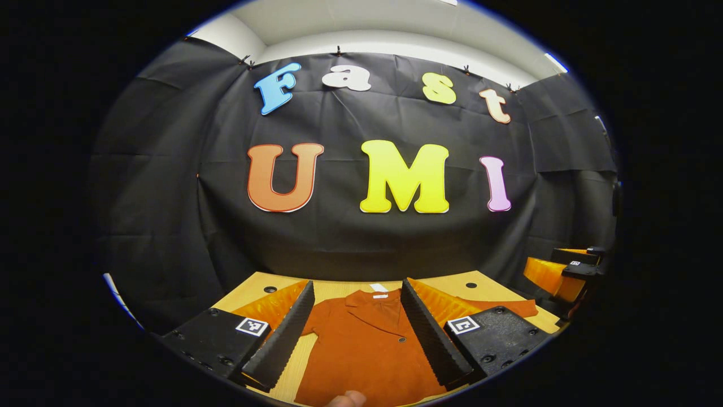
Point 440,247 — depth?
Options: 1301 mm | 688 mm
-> 688 mm
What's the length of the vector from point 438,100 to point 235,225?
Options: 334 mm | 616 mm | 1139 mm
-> 1139 mm
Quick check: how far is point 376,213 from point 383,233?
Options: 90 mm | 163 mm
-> 90 mm
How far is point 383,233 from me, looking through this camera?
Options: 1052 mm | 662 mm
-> 662 mm
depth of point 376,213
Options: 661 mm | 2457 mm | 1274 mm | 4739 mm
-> 661 mm
